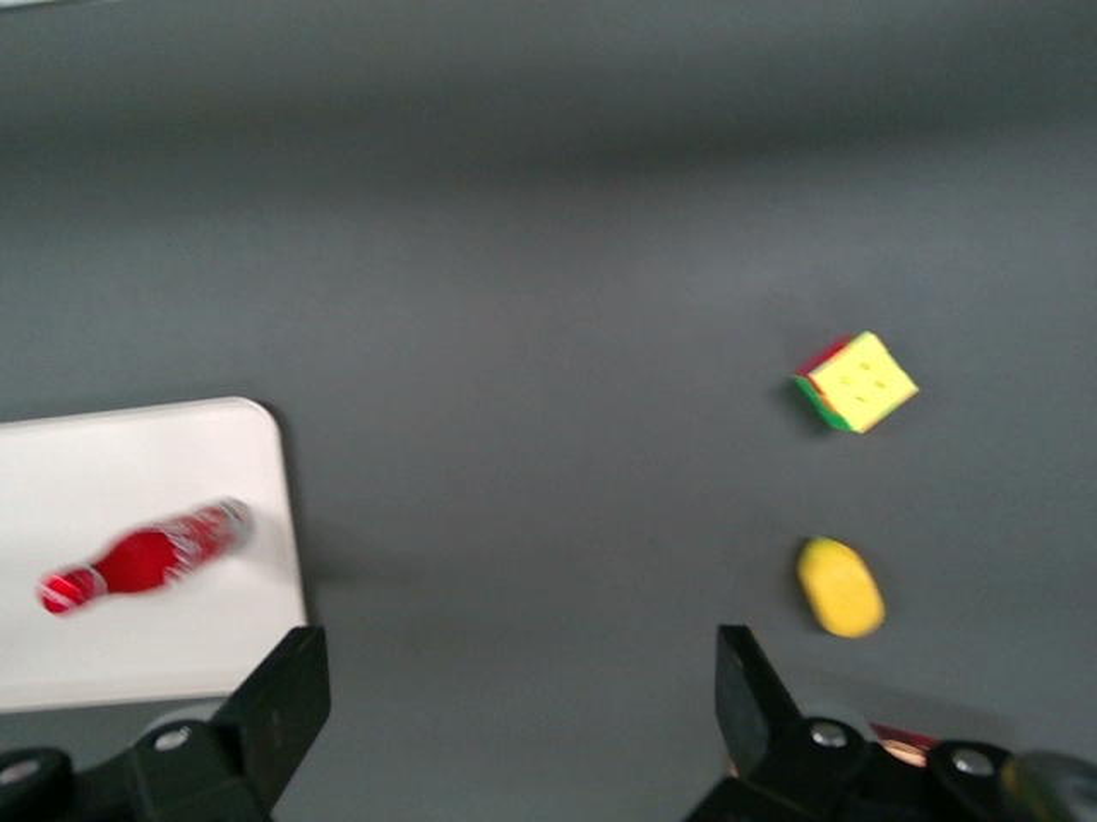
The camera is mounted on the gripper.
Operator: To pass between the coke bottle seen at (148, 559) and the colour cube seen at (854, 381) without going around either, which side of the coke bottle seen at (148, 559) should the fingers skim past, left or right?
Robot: Right.
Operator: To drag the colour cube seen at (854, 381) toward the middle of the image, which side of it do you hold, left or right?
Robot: Left.
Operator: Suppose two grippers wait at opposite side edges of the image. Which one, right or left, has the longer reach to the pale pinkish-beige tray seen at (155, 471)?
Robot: Right.
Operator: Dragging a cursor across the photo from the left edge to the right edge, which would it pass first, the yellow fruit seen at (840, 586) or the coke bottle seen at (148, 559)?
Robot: The coke bottle.
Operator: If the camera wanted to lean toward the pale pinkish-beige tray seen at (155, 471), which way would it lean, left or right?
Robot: Left.
